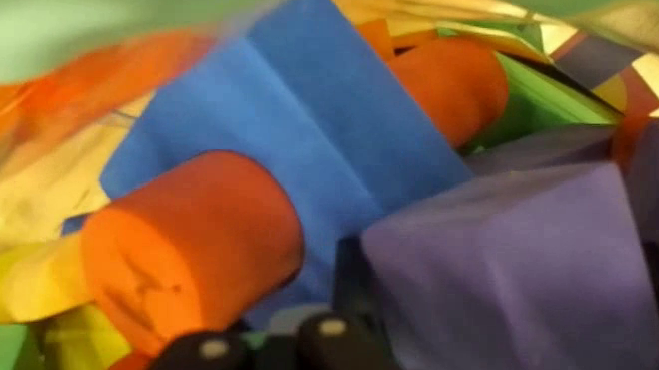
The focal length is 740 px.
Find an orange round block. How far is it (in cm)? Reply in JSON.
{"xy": [195, 242], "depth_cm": 16.0}
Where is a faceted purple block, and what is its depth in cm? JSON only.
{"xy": [508, 259], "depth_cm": 13.0}
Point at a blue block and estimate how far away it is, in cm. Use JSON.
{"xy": [289, 98], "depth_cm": 17.0}
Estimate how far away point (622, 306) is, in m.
0.136
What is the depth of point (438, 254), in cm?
13.6
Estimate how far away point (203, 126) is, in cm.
18.4
